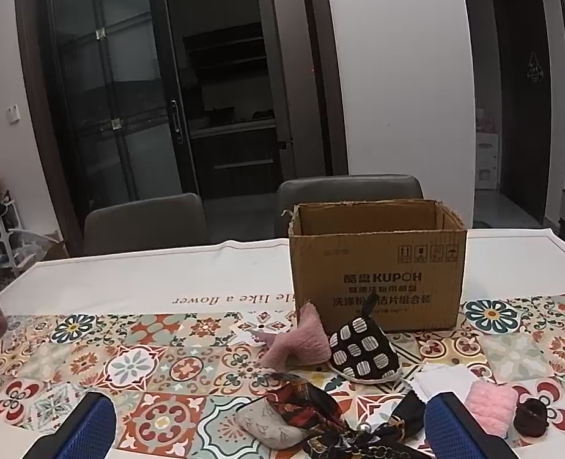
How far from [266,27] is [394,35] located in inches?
24.62

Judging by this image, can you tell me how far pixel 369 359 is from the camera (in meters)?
0.412

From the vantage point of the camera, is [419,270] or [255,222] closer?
[419,270]

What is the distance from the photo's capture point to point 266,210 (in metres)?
3.310

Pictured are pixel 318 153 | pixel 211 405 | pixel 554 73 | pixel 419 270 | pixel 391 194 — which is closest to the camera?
pixel 211 405

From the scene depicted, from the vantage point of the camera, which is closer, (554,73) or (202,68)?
(554,73)

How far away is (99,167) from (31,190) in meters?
0.451

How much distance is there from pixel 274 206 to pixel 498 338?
2994mm

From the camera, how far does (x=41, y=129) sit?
5.542ft

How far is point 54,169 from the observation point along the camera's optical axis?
1793 mm

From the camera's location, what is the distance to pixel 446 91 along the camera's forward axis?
1.438 metres

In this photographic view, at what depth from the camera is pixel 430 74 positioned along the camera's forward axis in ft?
4.672

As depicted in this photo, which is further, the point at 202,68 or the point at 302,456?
the point at 202,68

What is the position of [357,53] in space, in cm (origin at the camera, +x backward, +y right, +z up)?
(-143.6, 31.2, 74.7)

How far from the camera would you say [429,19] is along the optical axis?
1332mm

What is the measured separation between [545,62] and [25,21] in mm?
3508

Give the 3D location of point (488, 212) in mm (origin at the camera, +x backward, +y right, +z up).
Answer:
(-2940, 1789, 207)

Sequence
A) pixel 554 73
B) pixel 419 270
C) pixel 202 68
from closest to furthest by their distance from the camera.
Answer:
pixel 419 270 → pixel 554 73 → pixel 202 68

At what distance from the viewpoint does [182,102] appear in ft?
5.552

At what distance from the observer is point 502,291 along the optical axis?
56.7cm

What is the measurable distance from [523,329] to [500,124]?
3575 mm

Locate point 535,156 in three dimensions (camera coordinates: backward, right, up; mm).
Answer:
(-2649, 2139, 706)

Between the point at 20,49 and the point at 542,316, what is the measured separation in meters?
2.365
